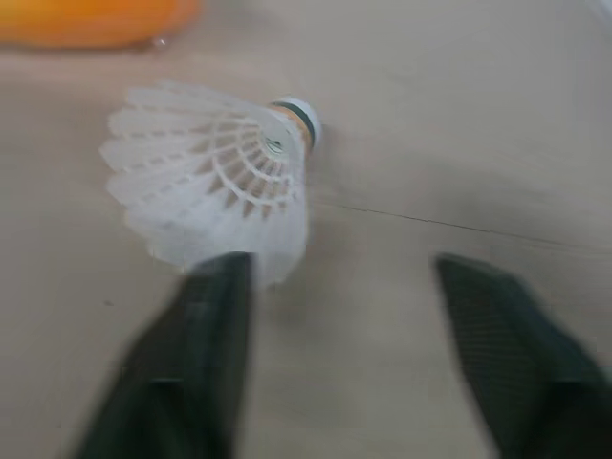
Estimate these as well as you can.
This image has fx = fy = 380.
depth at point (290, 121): 0.162 m.
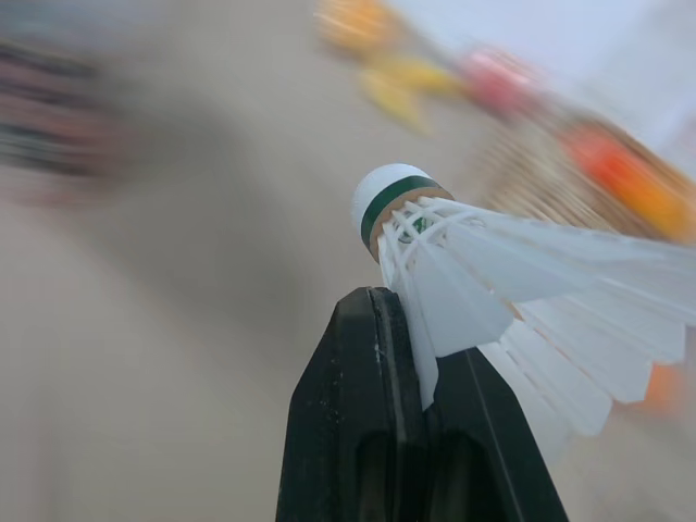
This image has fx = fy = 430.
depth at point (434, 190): 0.106 m.
